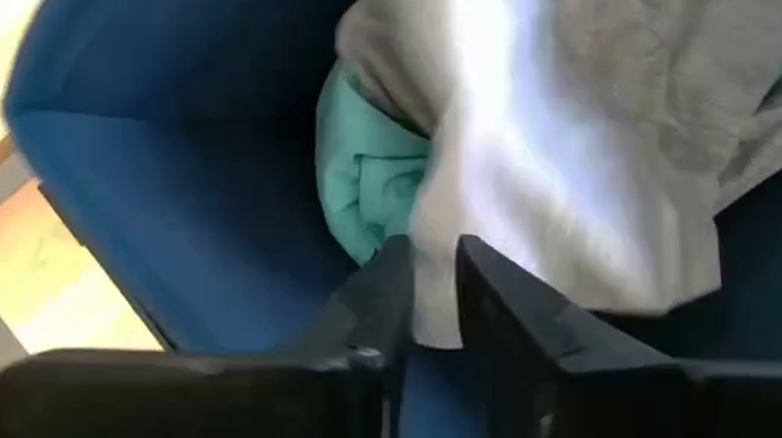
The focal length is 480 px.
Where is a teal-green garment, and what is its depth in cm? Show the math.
Position in the image: (372, 153)
Opposite edges: (321, 202), (396, 121)
Size in the image = sqrt((396 - 321)^2 + (202 - 121)^2) = 110 px
Physical size ≈ 4.4 cm
Distance = focal length * physical size / size in the image = 480 * 4.4 / 110 = 19.2 cm
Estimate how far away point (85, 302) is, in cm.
39.1
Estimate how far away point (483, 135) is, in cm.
13.3
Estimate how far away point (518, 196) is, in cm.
14.1
